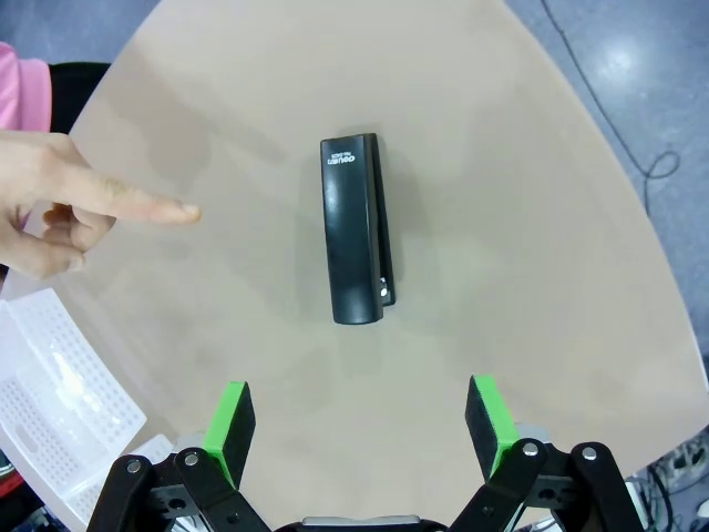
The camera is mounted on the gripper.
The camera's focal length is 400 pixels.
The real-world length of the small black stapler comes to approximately 11.0 cm.
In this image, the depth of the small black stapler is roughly 22.7 cm.
